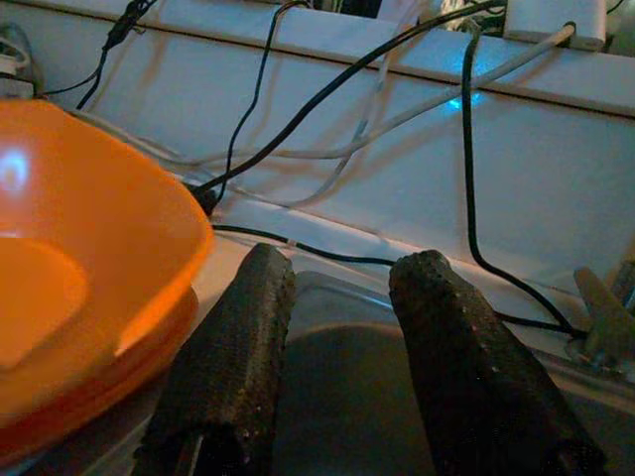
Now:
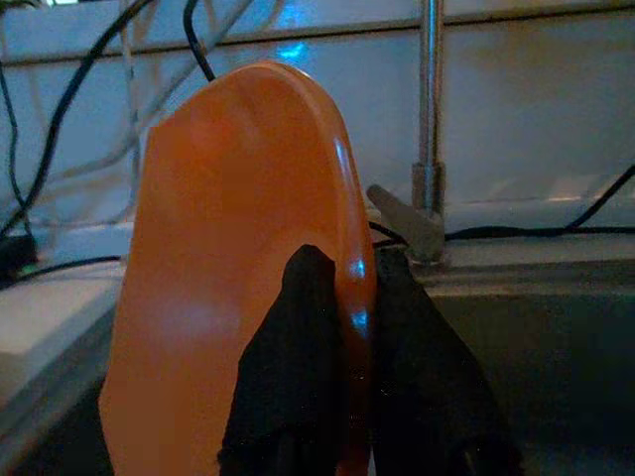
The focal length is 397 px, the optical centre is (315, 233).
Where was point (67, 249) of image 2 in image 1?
[241, 215]
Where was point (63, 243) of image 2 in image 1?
[239, 209]
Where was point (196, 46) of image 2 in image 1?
[467, 86]
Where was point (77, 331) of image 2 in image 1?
hidden
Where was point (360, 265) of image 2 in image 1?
moved
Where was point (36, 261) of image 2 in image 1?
[211, 215]
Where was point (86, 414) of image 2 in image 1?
hidden
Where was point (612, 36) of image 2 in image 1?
out of view
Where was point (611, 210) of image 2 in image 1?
out of view
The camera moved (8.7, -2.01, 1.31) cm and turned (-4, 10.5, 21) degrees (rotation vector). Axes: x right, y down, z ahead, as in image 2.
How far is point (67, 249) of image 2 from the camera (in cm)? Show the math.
In image 1: (241, 215)
Lens distortion: small
Corrected for the turn = (241, 215) rotated by (4, -10.5, -21) degrees = (157, 229)
Shift in x = 157 - 67 = 90 px
Pixels from centre = 157 - 315 = -158 px
Depth = (focal length * move right - pixels from centre * move ahead) / shift = (397 * 8.7 - (-158) * 1.31) / 90 = (3453.9 - (-206.98)) / 90 = 3660.88 / 90 = 40.7 cm
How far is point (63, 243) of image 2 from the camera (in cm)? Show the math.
In image 1: (239, 209)
Lens distortion: small
Corrected for the turn = (239, 209) rotated by (4, -10.5, -21) degrees = (152, 224)
Shift in x = 152 - 63 = 89 px
Pixels from centre = 152 - 315 = -163 px
Depth = (focal length * move right - pixels from centre * move ahead) / shift = (397 * 8.7 - (-163) * 1.31) / 89 = (3453.9 - (-213.53)) / 89 = 3667.43 / 89 = 41.2 cm
